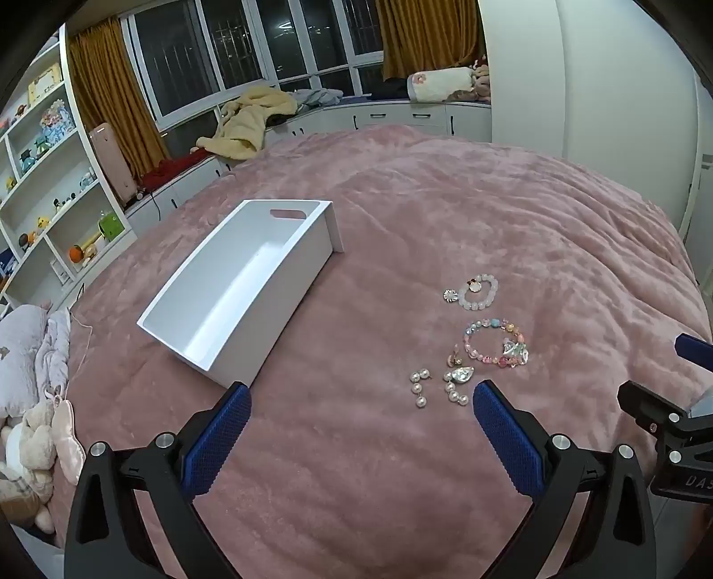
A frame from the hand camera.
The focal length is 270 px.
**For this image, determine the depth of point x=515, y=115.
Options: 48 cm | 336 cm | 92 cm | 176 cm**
92 cm

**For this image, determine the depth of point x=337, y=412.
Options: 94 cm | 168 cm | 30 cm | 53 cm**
30 cm

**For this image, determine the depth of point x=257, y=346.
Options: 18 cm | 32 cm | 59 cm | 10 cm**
32 cm

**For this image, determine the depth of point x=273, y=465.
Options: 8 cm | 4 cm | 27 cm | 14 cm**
27 cm

